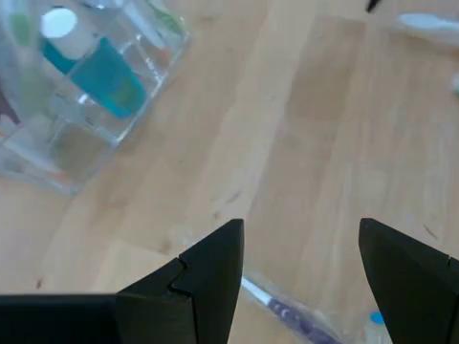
To get the white cap seen at (65, 29) centred in the shot as soon as possible, should the camera turn left or right?
Answer: Left.
With columns numbered from the right edge, is the column shift that would bring the white cap seen at (65, 29) to the centre negative or positive?
Answer: Negative.
